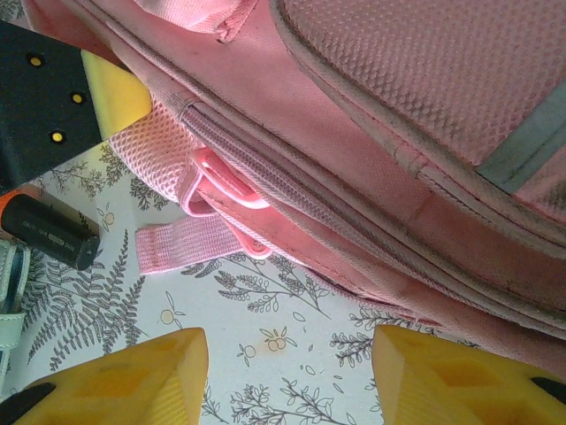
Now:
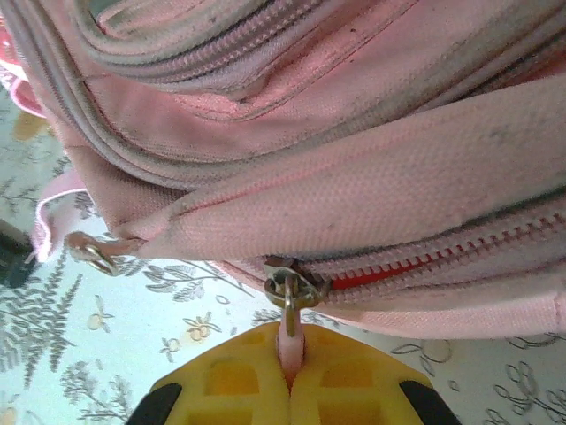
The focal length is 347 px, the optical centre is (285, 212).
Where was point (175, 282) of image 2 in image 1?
[248, 291]
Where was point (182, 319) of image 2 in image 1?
[258, 329]
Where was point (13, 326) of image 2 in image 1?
[83, 307]
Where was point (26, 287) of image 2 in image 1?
[90, 271]
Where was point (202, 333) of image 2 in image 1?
[279, 345]
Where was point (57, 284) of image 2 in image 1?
[122, 273]
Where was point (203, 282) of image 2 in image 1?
[278, 296]
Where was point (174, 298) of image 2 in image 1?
[248, 308]
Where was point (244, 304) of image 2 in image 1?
[321, 324]
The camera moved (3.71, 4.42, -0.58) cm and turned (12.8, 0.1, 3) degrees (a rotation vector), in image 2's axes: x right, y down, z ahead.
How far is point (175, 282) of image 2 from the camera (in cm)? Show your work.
In image 1: (248, 291)
Lens distortion: small
Corrected for the turn = (248, 291) rotated by (-12.8, -0.1, -3) degrees = (251, 381)
Disparity in y = 381 - 282 = 99 px
Pixels from centre = 381 - 212 = 169 px
Depth = (focal length × move down - pixels from centre × move ahead) / disparity = (347 × 4.42 - 169 × (-0.58)) / 99 = (1533.74 - (-98.02)) / 99 = 1631.76 / 99 = 16.5 cm
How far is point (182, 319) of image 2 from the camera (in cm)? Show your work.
In image 1: (258, 329)
Lens distortion: small
Corrected for the turn = (258, 329) rotated by (-12.8, -0.1, -3) degrees = (263, 426)
Disparity in y = 426 - 319 = 107 px
Pixels from centre = 426 - 212 = 214 px
Depth = (focal length × move down - pixels from centre × move ahead) / disparity = (347 × 4.42 - 214 × (-0.58)) / 107 = (1533.74 - (-124.12)) / 107 = 1657.86 / 107 = 15.5 cm
